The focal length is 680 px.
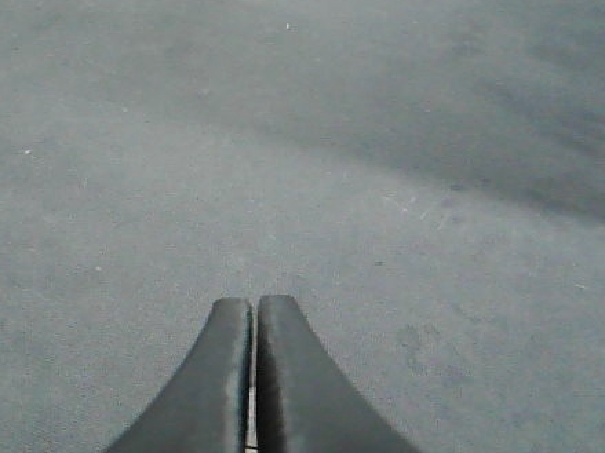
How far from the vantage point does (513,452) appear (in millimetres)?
521

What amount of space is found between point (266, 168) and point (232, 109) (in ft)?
0.364

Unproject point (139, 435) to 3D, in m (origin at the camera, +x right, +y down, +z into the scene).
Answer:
(-0.018, 0.023, 0.076)

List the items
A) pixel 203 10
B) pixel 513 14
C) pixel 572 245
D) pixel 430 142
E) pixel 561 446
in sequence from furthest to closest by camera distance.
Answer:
pixel 513 14
pixel 203 10
pixel 430 142
pixel 572 245
pixel 561 446

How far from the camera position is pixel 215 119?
0.763 metres

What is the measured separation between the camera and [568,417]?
0.548 m

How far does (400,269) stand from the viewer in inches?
24.95

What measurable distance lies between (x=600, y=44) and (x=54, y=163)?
2.575ft

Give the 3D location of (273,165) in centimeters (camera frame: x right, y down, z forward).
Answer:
(-3.0, -6.4, 71.5)

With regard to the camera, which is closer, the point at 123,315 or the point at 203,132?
the point at 123,315

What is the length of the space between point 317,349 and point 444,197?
63.6 cm

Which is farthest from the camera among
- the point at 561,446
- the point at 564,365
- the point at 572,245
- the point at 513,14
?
the point at 513,14

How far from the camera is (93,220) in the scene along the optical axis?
623 millimetres

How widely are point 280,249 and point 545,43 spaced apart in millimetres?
589

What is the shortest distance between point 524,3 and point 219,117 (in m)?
0.587

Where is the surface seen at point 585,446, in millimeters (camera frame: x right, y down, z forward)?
(207, 161, 533)

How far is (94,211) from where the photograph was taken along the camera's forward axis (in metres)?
0.632

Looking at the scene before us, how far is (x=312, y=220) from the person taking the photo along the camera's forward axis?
66.3 cm

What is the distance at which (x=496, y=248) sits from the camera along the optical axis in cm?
67.0

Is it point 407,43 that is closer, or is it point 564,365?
point 564,365

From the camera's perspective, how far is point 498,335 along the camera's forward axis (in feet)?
1.955

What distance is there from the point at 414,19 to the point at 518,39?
0.495 ft

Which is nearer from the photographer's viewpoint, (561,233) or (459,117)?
(561,233)
